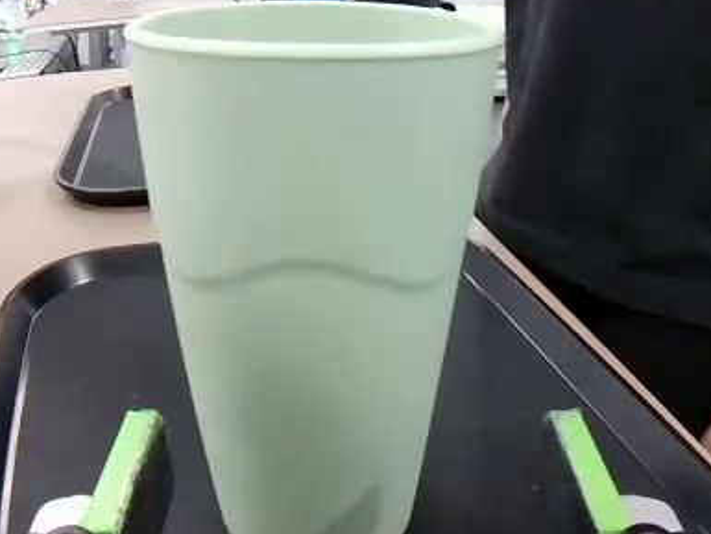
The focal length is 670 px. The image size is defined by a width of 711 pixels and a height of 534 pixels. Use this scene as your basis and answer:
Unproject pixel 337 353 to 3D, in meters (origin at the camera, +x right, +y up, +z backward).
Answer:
(-0.004, -0.020, -0.150)

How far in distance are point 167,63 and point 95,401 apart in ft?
0.64

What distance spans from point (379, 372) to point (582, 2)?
0.31m

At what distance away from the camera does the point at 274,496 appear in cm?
18.2

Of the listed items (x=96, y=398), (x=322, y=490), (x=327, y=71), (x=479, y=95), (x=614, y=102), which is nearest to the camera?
(x=327, y=71)

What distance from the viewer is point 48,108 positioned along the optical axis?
2.329ft

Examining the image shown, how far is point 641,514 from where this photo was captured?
0.10 metres

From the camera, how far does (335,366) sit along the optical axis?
153mm

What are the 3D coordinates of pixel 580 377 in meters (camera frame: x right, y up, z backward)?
(0.100, -0.050, -0.285)

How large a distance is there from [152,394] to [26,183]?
314mm

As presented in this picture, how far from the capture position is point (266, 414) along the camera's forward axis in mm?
162

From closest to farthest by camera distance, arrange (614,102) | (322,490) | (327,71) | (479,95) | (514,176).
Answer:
(327,71)
(479,95)
(322,490)
(614,102)
(514,176)

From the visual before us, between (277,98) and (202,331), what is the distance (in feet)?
0.21

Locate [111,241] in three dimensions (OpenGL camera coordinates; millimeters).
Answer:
(-159, 16, -415)

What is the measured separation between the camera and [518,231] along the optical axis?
45.6cm

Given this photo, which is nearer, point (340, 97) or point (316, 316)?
point (340, 97)

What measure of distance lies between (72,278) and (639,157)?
1.114 feet

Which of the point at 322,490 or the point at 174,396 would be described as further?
the point at 174,396

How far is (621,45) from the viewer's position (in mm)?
363

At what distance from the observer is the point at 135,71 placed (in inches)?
5.22

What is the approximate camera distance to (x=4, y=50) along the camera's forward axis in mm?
1922

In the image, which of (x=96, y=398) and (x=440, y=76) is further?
(x=96, y=398)

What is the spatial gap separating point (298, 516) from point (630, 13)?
1.081 ft
